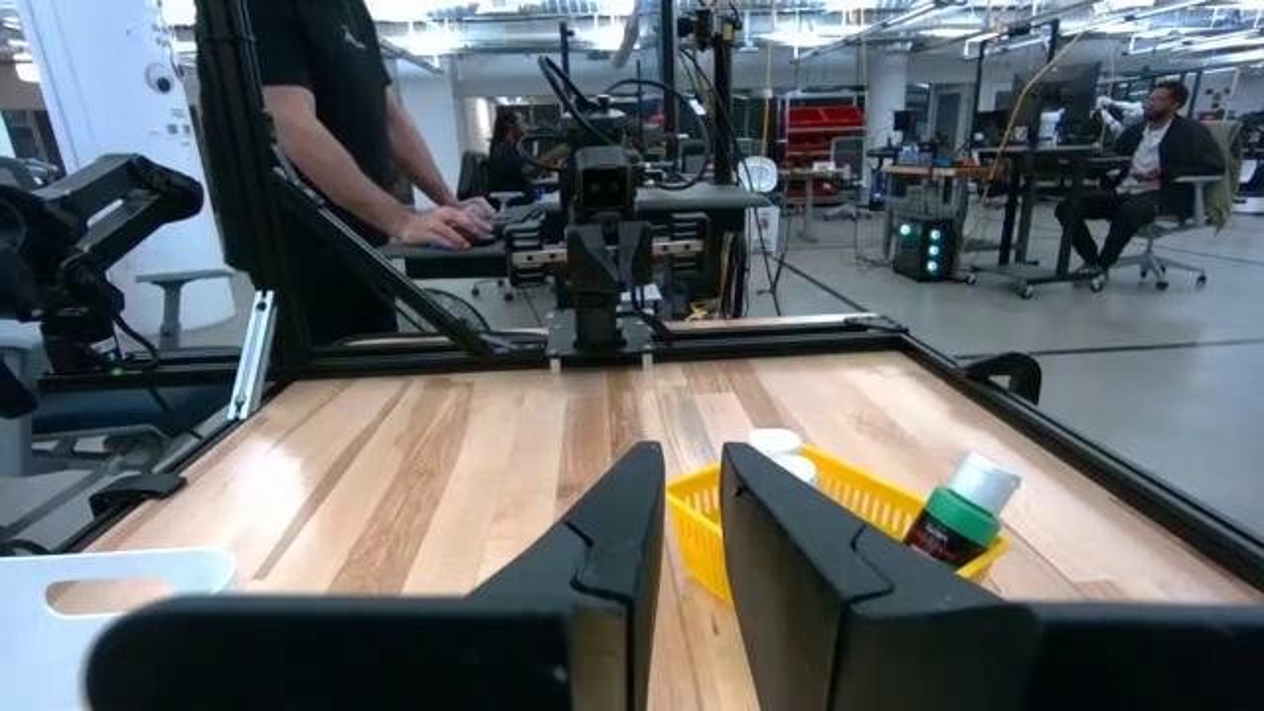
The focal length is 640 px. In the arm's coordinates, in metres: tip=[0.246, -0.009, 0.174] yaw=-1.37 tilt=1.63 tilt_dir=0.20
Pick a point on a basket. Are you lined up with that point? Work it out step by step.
Basket: at (875, 500)
Going straight down, the gripper lands: below the picture
Gap right in the picture ≈ 0.127 m
Gap up in the picture ≈ 0.236 m
Picture right, in the arm's axes = (cos(yaw), sin(yaw)) = (cos(-1.37), sin(-1.37)) = (0.199, -0.980)
Picture up, in the arm's axes = (-sin(yaw), cos(yaw)) = (0.980, 0.199)
Move = gap right × picture right + gap up × picture up = 0.127 × (0.199, -0.980) + 0.236 × (0.980, 0.199) = (0.257, -0.077) m
New position = tip + move = (0.246, -0.009) + (0.257, -0.077) = (0.503, -0.086) m
Distance to move = √(0.257² + (-0.077)²) = 0.268 m
Lined up (within 0.02 m)? 0.268 ≥ 0.02, so no
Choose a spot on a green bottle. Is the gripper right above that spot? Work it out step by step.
Green bottle: at (954, 530)
Going straight down, the gripper lands: below the picture
Gap right in the picture ≈ 0.140 m
Gap up in the picture ≈ 0.170 m
Picture right, in the arm's axes = (cos(yaw), sin(yaw)) = (cos(-1.37), sin(-1.37)) = (0.199, -0.980)
Picture up, in the arm's axes = (-sin(yaw), cos(yaw)) = (0.980, 0.199)
Move = gap right × picture right + gap up × picture up = 0.140 × (0.199, -0.980) + 0.170 × (0.980, 0.199) = (0.194, -0.103) m
New position = tip + move = (0.246, -0.009) + (0.194, -0.103) = (0.440, -0.112) m
Distance to move = √(0.194² + (-0.103)²) = 0.220 m
Lined up (within 0.02 m)? 0.220 ≥ 0.02, so no
